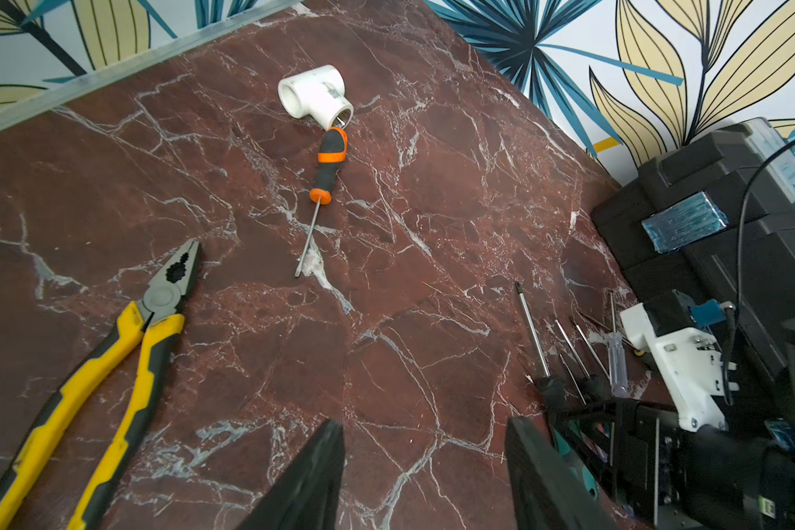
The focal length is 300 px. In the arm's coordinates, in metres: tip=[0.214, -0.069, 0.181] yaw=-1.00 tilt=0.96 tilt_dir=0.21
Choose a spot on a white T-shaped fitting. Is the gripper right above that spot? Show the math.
White T-shaped fitting: at (309, 92)
Where the gripper would land: (325, 410)
Gap right in the image ≈ -0.053 m
Gap up in the image ≈ 0.271 m
Image right, in the arm's axes = (cos(yaw), sin(yaw)) = (cos(-1.00), sin(-1.00)) = (0.540, -0.841)
Image up, in the arm's axes = (-sin(yaw), cos(yaw)) = (0.841, 0.540)
Move = gap right × image right + gap up × image up = -0.053 × (0.540, -0.841) + 0.271 × (0.841, 0.540) = (0.199, 0.191) m
New position = tip + move = (0.214, -0.069) + (0.199, 0.191) = (0.413, 0.122) m
Distance to move = √(0.199² + 0.191²) = 0.276 m
Lined up (within 0.02 m)? 0.276 ≥ 0.02, so no
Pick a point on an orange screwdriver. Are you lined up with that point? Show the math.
Orange screwdriver: at (333, 146)
Where the gripper would land: (325, 410)
Gap right in the image ≈ -0.023 m, ignoring height (the point only appears right of the landing spot because of the viewpoint)
Gap up in the image ≈ 0.224 m
Image right, in the arm's axes = (cos(yaw), sin(yaw)) = (cos(-1.00), sin(-1.00)) = (0.540, -0.841)
Image up, in the arm's axes = (-sin(yaw), cos(yaw)) = (0.841, 0.540)
Move = gap right × image right + gap up × image up = -0.023 × (0.540, -0.841) + 0.224 × (0.841, 0.540) = (0.176, 0.140) m
New position = tip + move = (0.214, -0.069) + (0.176, 0.140) = (0.390, 0.071) m
Distance to move = √(0.176² + 0.140²) = 0.225 m
Lined up (within 0.02 m)? 0.225 ≥ 0.02, so no
